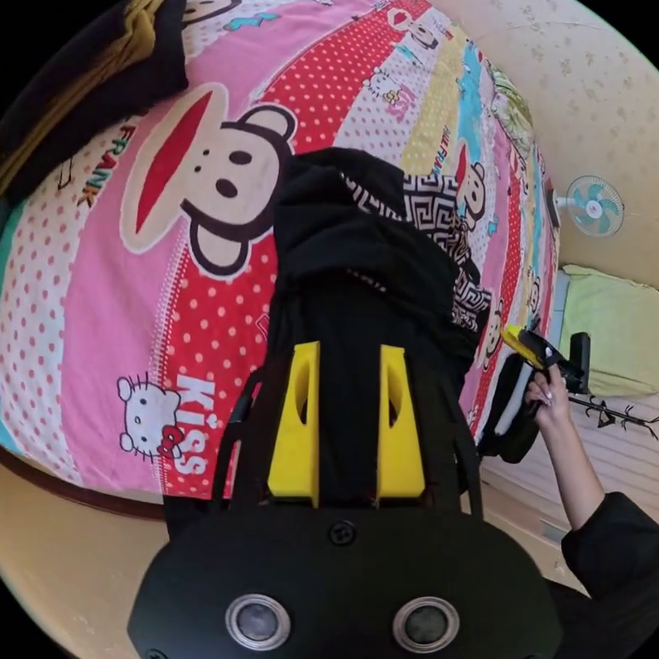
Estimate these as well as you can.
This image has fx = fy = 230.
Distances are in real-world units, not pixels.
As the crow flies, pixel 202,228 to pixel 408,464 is 224 millimeters.
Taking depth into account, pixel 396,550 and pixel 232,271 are 215 millimeters apart.
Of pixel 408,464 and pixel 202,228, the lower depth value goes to pixel 408,464.
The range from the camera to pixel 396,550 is 36 millimeters.
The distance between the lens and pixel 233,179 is 186 millimeters.
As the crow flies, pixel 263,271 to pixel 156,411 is 158 millimeters.
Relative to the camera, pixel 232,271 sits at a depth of 196 millimeters.
